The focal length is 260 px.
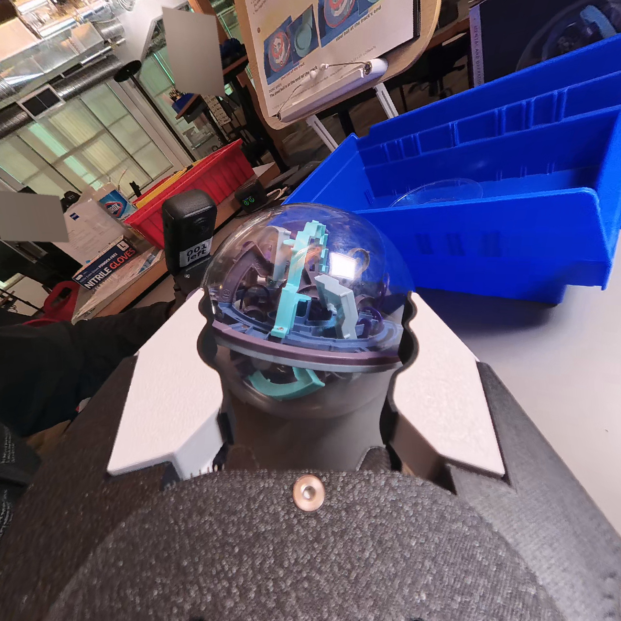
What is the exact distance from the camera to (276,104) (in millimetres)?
464

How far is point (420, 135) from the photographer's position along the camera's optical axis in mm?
334

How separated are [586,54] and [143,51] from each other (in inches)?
284.45

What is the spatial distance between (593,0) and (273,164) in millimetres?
738

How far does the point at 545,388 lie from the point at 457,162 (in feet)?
0.951

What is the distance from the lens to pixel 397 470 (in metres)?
0.171

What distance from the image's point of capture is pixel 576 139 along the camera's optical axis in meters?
0.254

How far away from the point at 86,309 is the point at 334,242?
0.889 metres

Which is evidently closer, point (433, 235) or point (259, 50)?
point (433, 235)

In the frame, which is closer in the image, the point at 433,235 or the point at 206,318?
the point at 206,318

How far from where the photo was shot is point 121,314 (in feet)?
1.265

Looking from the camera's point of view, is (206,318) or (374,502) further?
(206,318)

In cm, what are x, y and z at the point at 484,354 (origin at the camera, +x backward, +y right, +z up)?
(-19.8, 13.2, -3.3)

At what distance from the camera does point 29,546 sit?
0.046 metres

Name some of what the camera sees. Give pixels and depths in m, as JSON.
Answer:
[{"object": "blue bin", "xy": [487, 208], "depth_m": 0.159}, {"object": "worktop", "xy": [537, 353], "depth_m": 0.181}, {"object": "maze ball", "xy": [304, 312], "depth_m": 0.130}]

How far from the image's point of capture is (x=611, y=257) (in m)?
0.146

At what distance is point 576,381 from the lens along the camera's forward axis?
16.1 centimetres

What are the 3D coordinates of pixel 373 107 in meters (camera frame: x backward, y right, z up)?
(-3.623, 0.870, 2.827)
